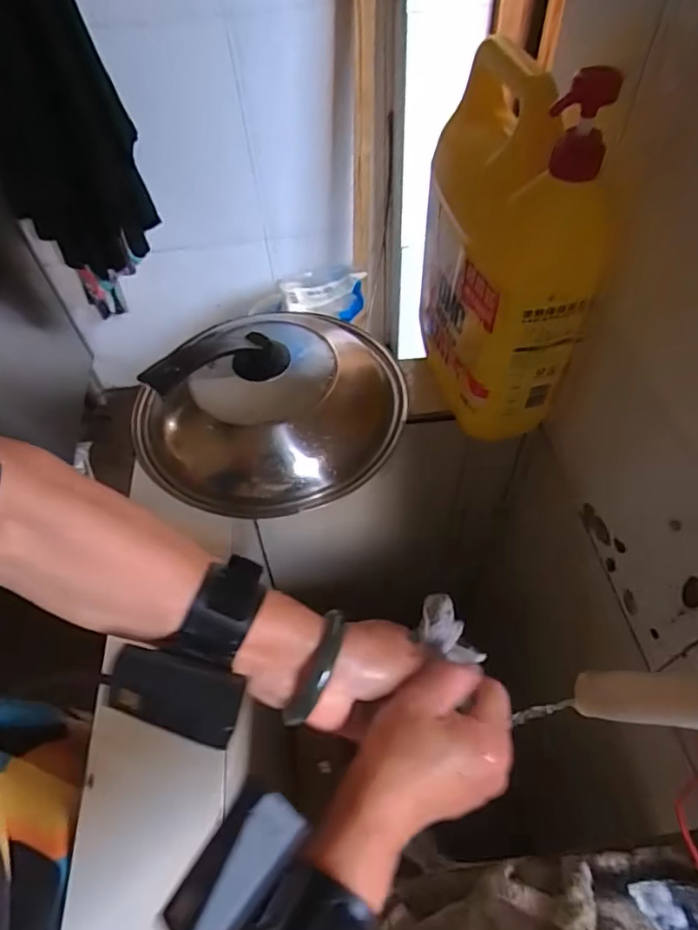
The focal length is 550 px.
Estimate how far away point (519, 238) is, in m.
0.450
